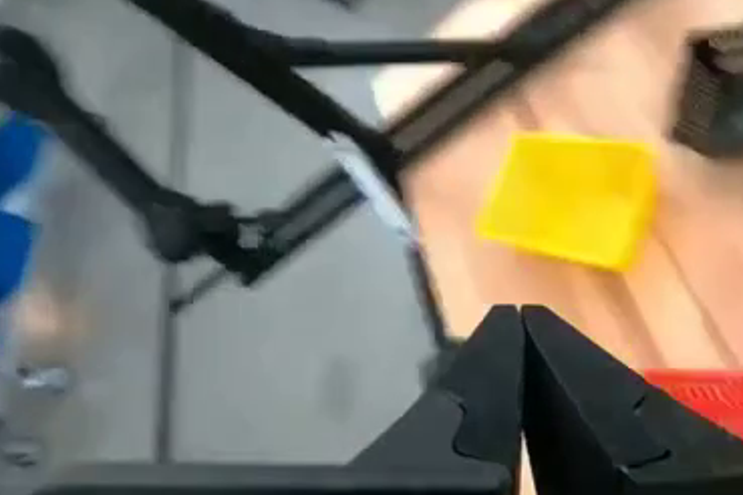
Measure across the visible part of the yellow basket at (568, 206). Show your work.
Actual span ≈ 15.0 cm
Edge pixels: (500, 176), (651, 213)
Span in the image = √((651 - 500)² + (213 - 176)²) = 155 px
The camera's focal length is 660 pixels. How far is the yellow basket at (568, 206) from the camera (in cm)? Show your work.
Depth = focal length × actual span / span in the image = 660 × 15.0 / 155 = 63.9 cm
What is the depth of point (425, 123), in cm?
79.9
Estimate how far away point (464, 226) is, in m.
0.72
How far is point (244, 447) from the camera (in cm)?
207.1
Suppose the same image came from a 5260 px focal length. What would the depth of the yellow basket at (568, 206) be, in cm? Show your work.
Depth = focal length × actual span / span in the image = 5260 × 15.0 / 155 = 509.0 cm
